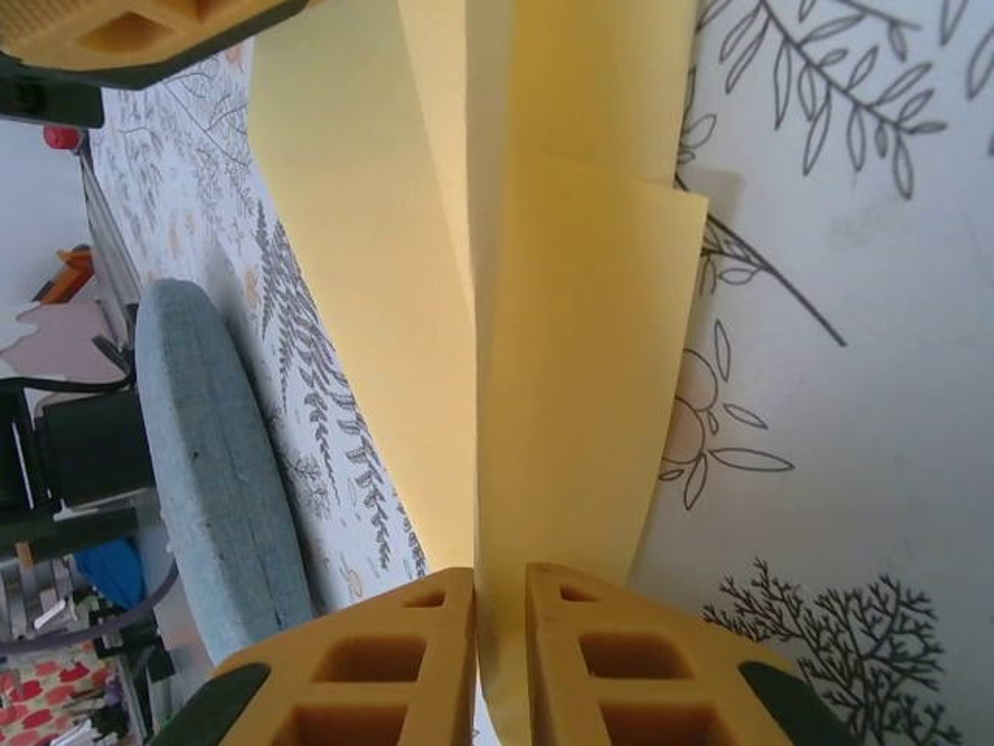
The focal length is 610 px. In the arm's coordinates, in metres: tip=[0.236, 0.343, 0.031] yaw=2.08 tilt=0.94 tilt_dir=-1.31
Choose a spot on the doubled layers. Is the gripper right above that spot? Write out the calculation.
Doubled layers: pixel (575, 311)
Going straight down, the gripper lands at: (502, 595)
Error right in the picture ≈ 0.009 m
Error up in the picture ≈ 0.044 m
Picture right, in the arm's axes = (cos(yaw), sin(yaw)) = (cos(2.08), sin(2.08)) = (-0.487, 0.873)
Picture up, in the arm's axes = (-sin(yaw), cos(yaw)) = (-0.873, -0.487)
Move = error right × picture right + error up × picture up = 0.009 × (-0.487, 0.873) + 0.044 × (-0.873, -0.487) = (-0.043, -0.014) m
Goal = tip + move = (0.236, 0.343) + (-0.043, -0.014) = (0.193, 0.329) m
Length of the move = √((-0.043)² + (-0.014)²) = 0.045 m
Lined up (within 0.02 m)? 0.045 ≥ 0.02, so no
